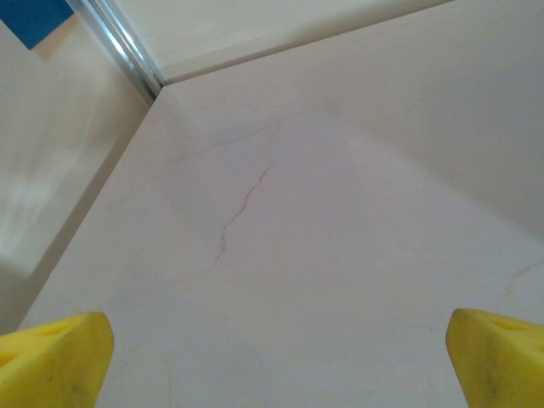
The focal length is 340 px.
The camera sees the spot at pixel (270, 285) at a depth of 22 cm.
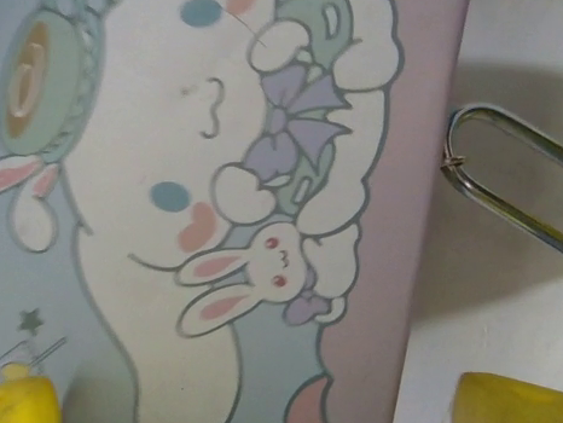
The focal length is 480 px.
The camera sees the spot at pixel (417, 309) at a depth of 15 cm.
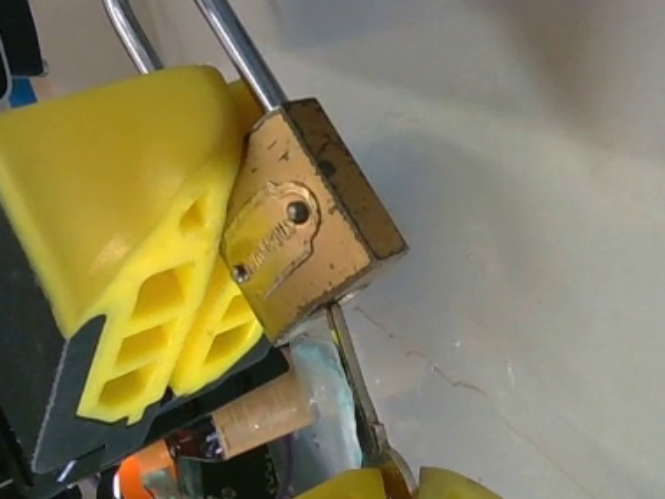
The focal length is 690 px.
The camera sees the spot at pixel (151, 262) at a depth of 10 cm.
